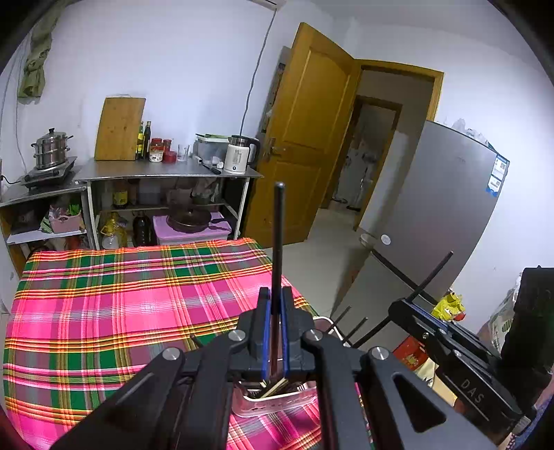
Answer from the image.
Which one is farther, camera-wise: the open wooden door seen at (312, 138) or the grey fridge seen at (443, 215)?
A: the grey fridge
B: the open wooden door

B: the open wooden door

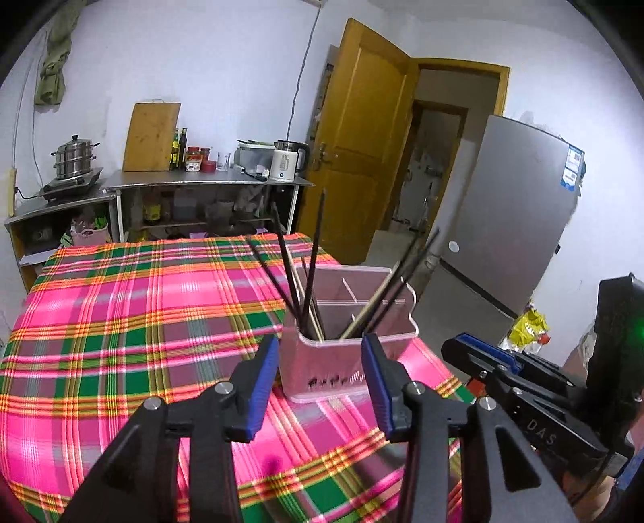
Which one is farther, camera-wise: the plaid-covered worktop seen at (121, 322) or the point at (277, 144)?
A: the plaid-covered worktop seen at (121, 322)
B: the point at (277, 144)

B: the point at (277, 144)

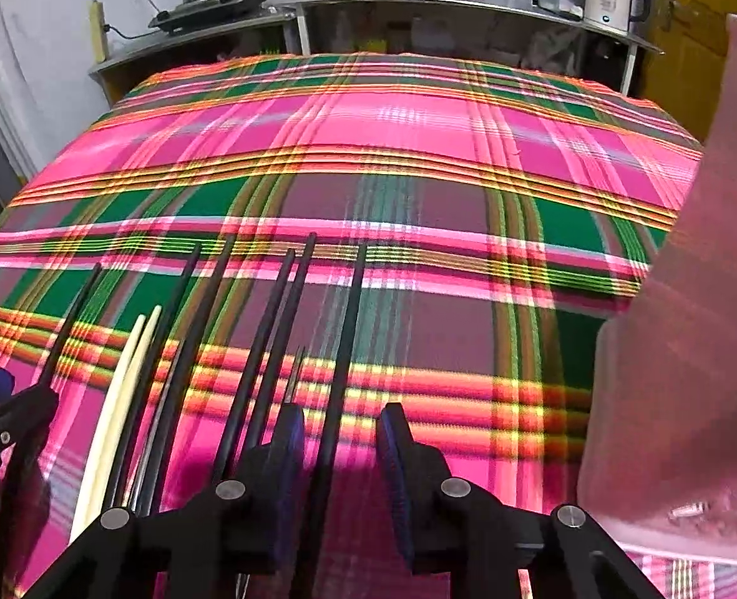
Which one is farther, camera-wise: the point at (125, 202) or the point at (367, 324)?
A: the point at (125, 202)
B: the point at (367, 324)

A: the point at (125, 202)

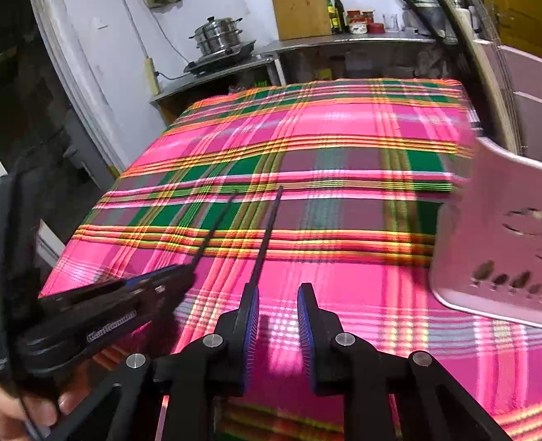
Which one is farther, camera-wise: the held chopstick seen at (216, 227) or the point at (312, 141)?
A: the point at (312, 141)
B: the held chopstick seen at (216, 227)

A: the point at (312, 141)

